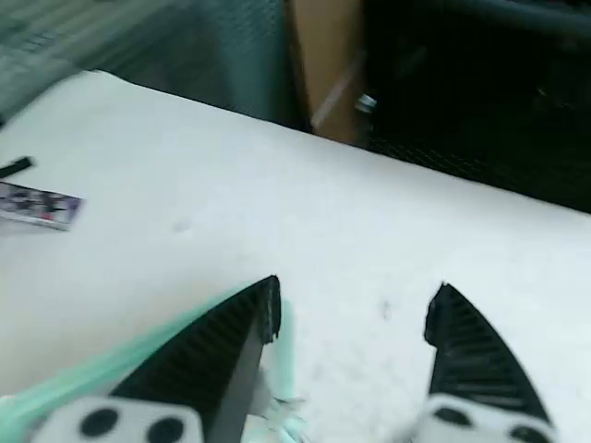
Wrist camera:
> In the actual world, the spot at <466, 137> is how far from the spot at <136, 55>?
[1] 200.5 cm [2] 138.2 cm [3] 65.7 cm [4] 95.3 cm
3
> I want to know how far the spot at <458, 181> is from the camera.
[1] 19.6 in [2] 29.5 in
1
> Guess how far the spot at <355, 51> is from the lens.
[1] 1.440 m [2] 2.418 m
1
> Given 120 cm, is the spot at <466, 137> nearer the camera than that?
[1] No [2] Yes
2
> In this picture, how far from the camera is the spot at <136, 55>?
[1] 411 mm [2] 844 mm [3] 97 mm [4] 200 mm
2
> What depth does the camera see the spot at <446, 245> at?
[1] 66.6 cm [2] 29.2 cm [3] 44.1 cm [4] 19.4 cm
3
